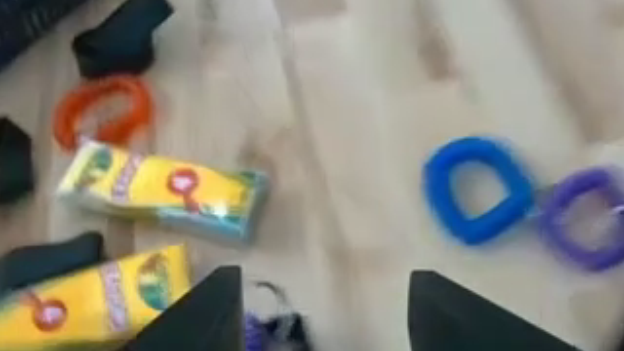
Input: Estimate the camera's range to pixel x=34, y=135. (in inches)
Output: Estimated at 13.4 in.
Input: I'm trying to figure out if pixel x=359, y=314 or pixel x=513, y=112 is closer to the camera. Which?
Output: pixel x=359, y=314
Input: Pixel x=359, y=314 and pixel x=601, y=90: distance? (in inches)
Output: It's about 6.8 in.
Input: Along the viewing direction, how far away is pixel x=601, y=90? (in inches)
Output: Close to 13.1 in.
